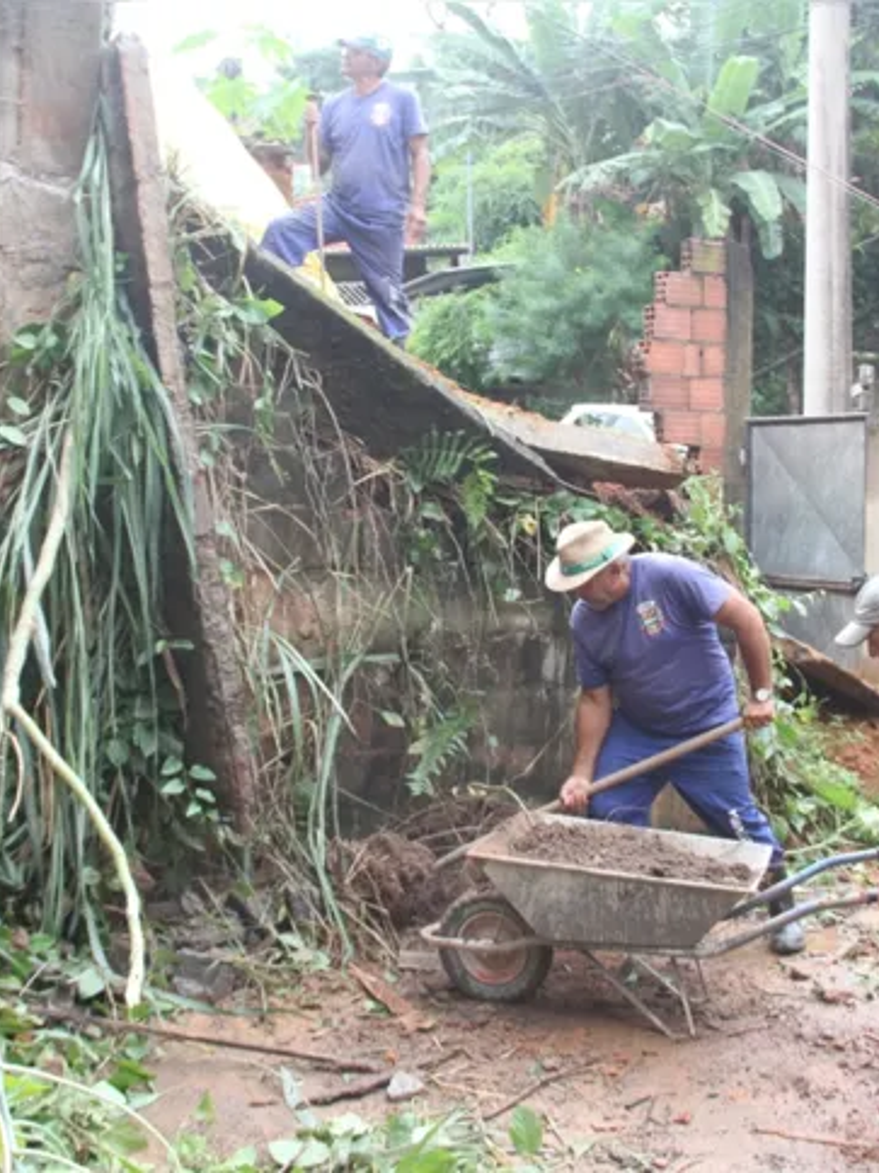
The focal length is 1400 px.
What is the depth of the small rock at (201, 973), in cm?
471.5
